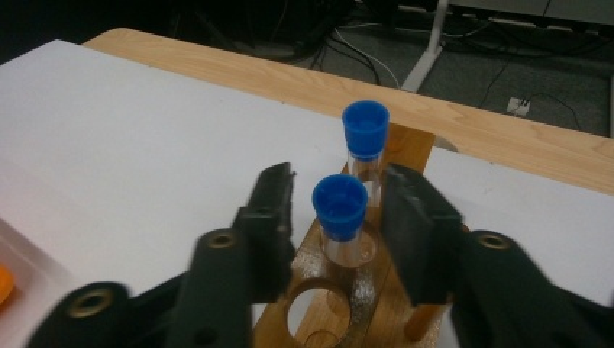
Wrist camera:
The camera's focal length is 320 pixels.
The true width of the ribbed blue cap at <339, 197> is 0.013 m.
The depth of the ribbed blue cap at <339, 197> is 0.079 m.
